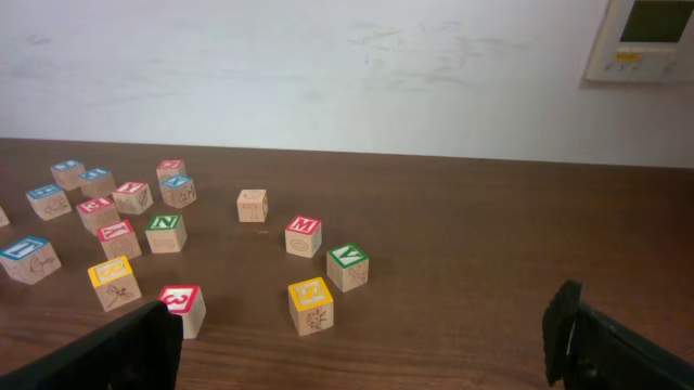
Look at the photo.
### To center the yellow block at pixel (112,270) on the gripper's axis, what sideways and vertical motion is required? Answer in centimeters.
20.7 cm left; 11.9 cm down

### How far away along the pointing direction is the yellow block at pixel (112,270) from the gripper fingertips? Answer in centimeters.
18.1 cm

